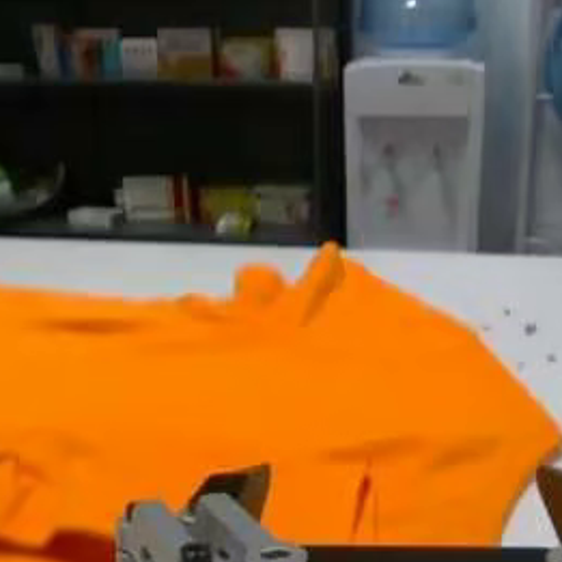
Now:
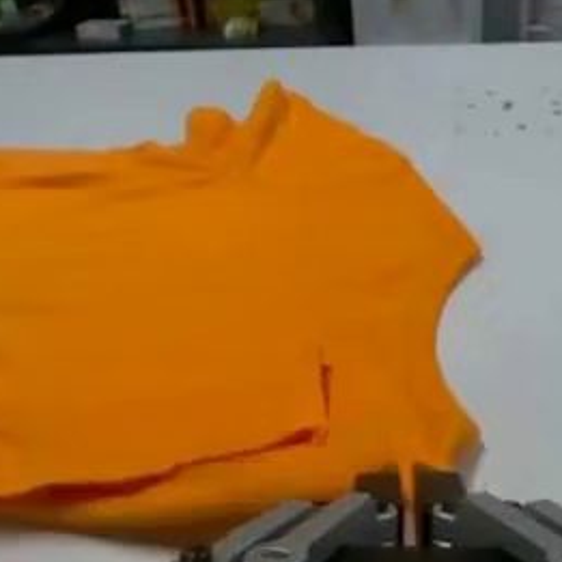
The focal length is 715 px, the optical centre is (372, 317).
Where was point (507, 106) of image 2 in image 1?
[529, 330]
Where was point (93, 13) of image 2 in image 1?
[88, 201]
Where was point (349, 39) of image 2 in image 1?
[343, 240]
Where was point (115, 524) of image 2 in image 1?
out of view
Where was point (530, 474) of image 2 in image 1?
out of view
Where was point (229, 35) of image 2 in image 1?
[221, 230]
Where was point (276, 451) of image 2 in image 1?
out of view
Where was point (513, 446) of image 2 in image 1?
out of view
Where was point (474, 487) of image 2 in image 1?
out of view
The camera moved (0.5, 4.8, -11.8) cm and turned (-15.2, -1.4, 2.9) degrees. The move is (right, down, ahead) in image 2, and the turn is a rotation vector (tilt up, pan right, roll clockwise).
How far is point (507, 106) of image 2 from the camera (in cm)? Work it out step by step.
Same point in image 1: (529, 330)
Lens distortion: small
Without the rotation = (529, 330) rotated by (15.2, 1.4, -2.9) degrees = (549, 127)
Parallax in x = 549 - 507 = 42 px
Pixels from centre = 549 - 372 = 177 px
Depth = (focal length * move right - pixels from centre * move ahead) / parallax = (715 * 0.5 - 177 * (-11.8)) / 42 = (357.5 - (-2088.6)) / 42 = 2446.1 / 42 = 58.2 cm
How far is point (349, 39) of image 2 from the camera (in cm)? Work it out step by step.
Same point in image 1: (343, 240)
Lens distortion: small
Without the rotation = (343, 240) rotated by (15.2, 1.4, -2.9) degrees = (350, 39)
Parallax in x = 350 - 349 = 1 px, too small to triangulate
Estimated depth ~ 177.1 cm
